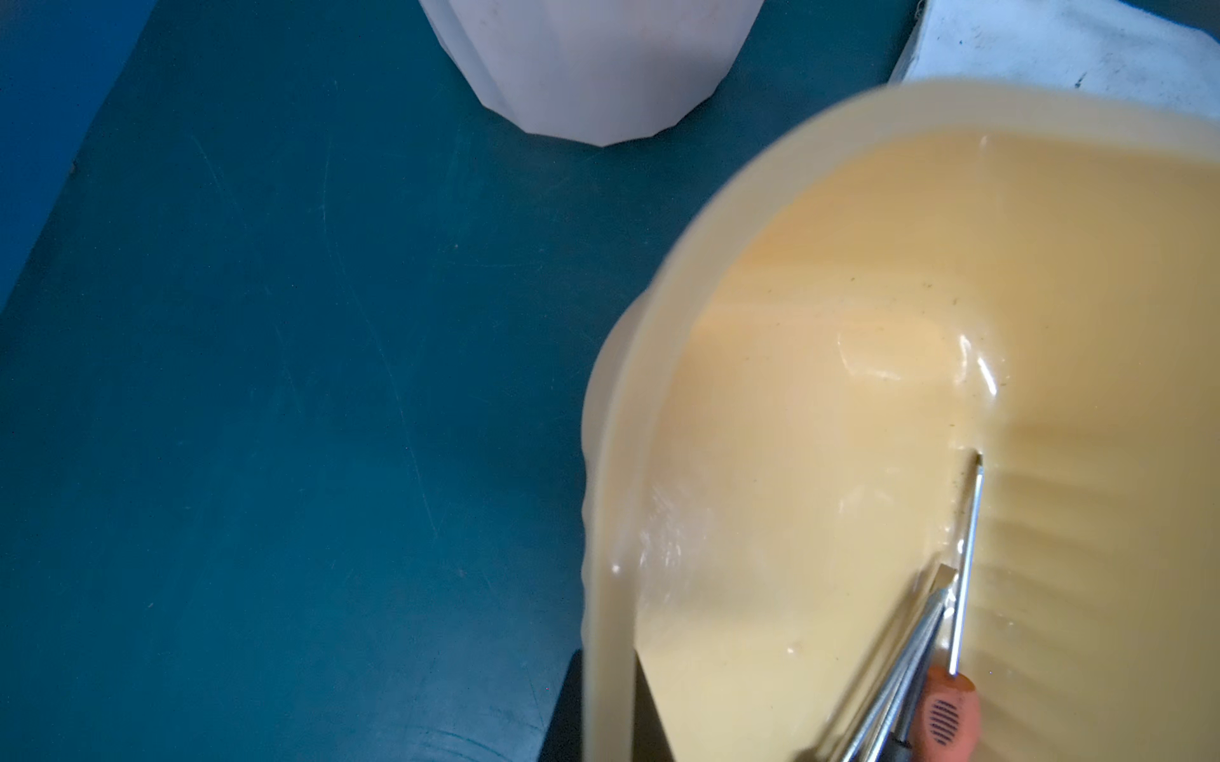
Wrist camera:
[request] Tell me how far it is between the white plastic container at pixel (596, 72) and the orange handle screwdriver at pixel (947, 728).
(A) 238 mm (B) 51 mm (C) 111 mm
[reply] (A)
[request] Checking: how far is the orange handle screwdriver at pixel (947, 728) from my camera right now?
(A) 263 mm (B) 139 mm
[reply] (B)
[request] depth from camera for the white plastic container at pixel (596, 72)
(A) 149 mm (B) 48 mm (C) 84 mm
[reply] (A)
